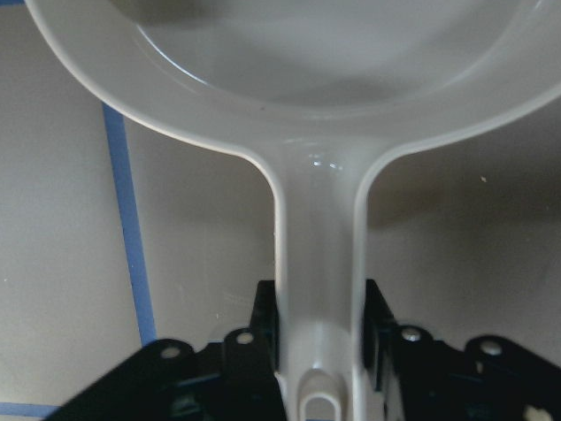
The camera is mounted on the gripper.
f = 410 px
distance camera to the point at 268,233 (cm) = 20
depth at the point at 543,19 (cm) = 15
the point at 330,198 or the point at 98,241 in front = point at 330,198
